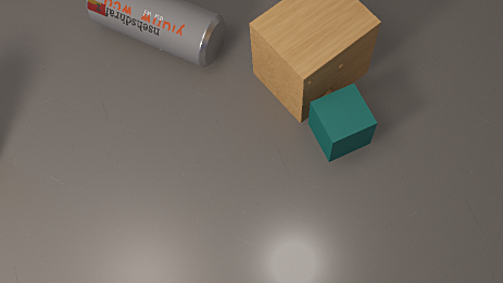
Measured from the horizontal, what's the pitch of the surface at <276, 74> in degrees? 90
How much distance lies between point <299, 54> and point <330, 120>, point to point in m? 0.07
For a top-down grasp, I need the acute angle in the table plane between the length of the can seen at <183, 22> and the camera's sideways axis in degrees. 26
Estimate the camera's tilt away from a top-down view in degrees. 24
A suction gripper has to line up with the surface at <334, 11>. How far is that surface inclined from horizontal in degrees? 0
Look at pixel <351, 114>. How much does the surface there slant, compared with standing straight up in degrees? 90
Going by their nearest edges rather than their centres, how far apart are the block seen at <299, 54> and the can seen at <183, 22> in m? 0.04
